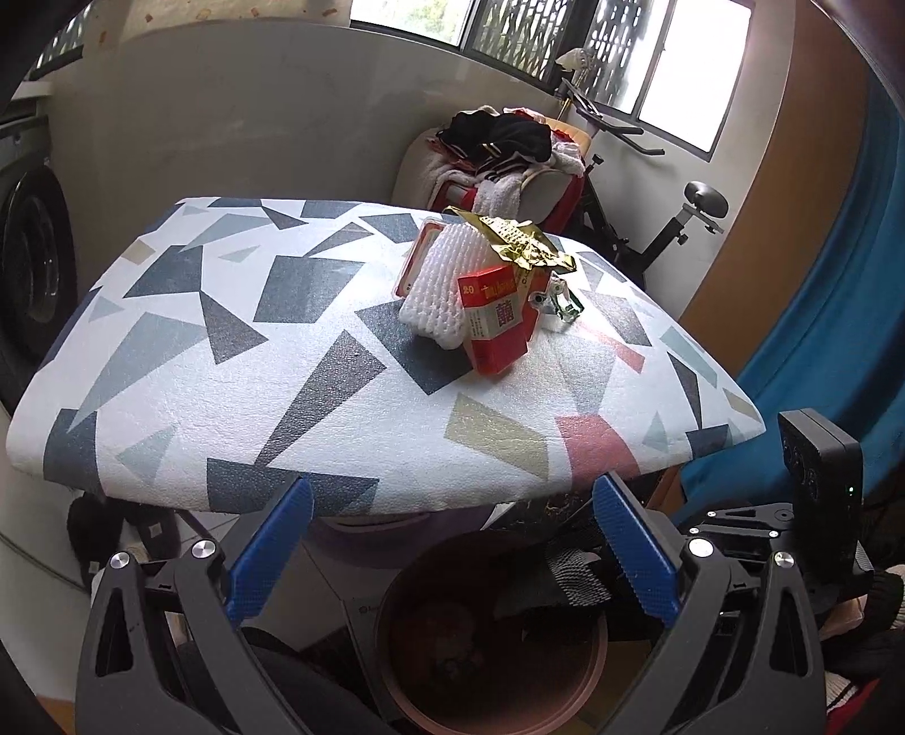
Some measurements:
The z-distance from the camera to the red box located at (495, 317) is 293 mm.
The physical length of the red box located at (495, 317) comes to roughly 90 mm.
